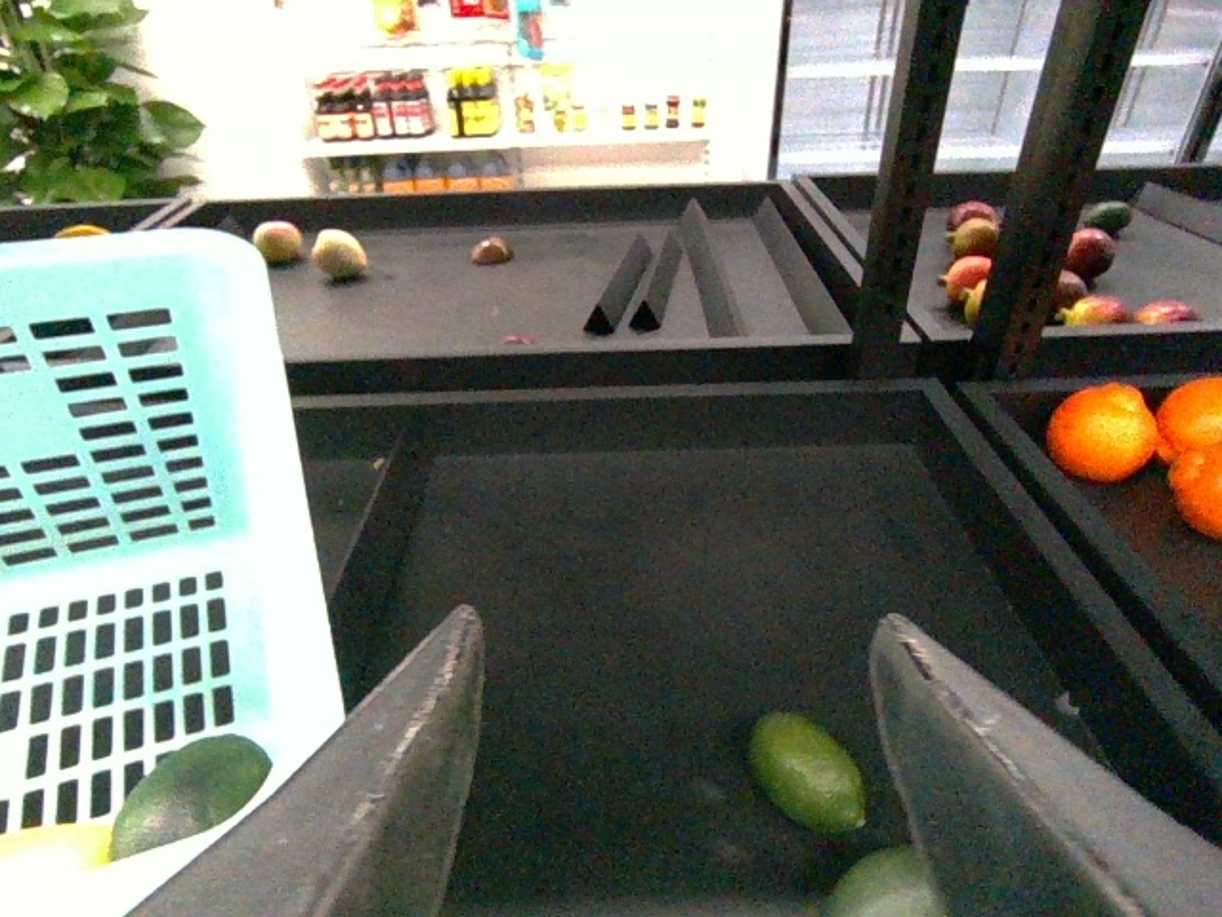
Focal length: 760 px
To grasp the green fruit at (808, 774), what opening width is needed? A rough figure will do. 6cm.
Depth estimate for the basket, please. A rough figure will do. 42cm.
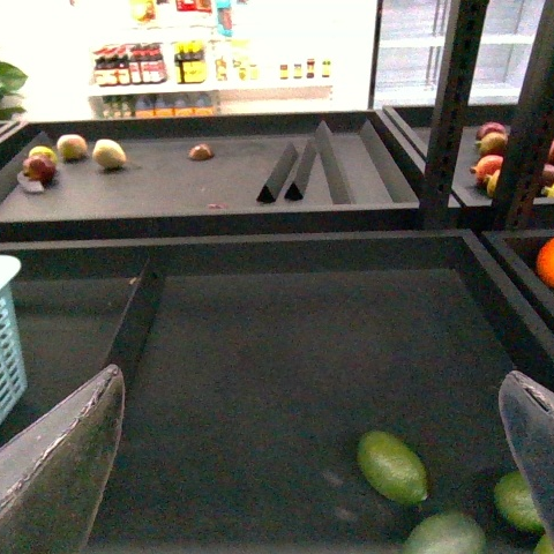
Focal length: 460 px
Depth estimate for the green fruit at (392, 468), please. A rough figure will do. 48cm.
